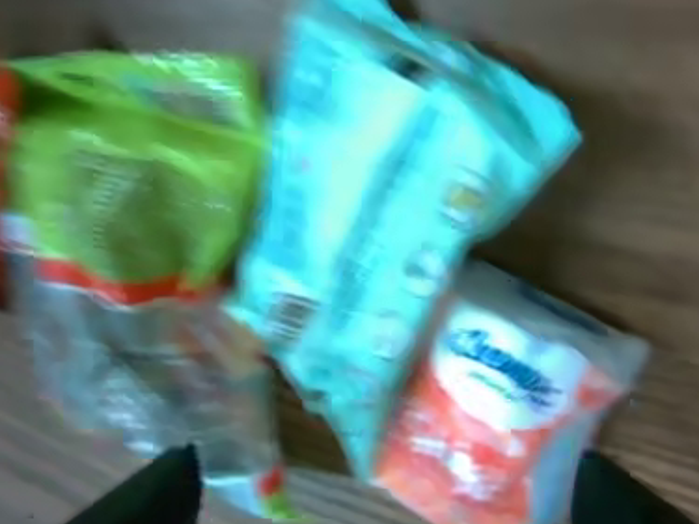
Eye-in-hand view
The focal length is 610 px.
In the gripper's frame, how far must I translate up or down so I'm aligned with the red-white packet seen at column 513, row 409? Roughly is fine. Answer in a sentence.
In the gripper's frame, the vertical correction needed to align with the red-white packet seen at column 513, row 409 is 1 inch down.
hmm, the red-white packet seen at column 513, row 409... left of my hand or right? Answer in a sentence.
From the hand's current position, the red-white packet seen at column 513, row 409 is to the right.
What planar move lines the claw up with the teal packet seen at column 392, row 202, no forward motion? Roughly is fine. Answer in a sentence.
You point straight at the teal packet seen at column 392, row 202 after moving 0 inches to the right and 1 inch up.
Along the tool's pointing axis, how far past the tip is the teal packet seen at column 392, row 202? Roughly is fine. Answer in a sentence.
The approach-axis offset between the TCP and the teal packet seen at column 392, row 202 is 2 inches.
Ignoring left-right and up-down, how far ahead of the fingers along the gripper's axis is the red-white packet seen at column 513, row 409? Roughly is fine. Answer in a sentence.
To be level with the red-white packet seen at column 513, row 409, the gripper must still advance 2 inches.
